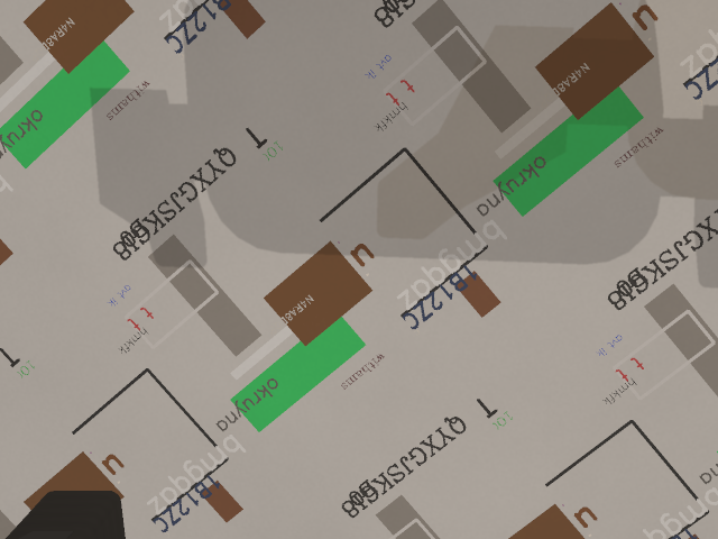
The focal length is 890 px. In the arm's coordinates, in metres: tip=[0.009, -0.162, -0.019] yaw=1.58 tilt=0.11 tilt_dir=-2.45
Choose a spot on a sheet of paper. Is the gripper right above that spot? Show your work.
Sheet of paper: at (472, 265)
Spot straight below the gripper: (491, 389)
Gap right in the picture ≈ -0.004 m
Gap up in the picture ≈ 0.025 m
Picture right, in the arm's axes = (cos(yaw), sin(yaw)) = (cos(1.58), sin(1.58)) = (-0.009, 1.000)
Picture up, in the arm's axes = (-sin(yaw), cos(yaw)) = (-1.000, -0.009)
Move = gap right × picture right + gap up × picture up = -0.004 × (-0.009, 1.000) + 0.025 × (-1.000, -0.009) = (-0.025, -0.004) m
New position = tip + move = (0.009, -0.162) + (-0.025, -0.004) = (-0.016, -0.166) m
Distance to move = √((-0.025)² + (-0.004)²) = 0.025 m
Lined up (within 0.02 m)? 0.025 ≥ 0.02, so no
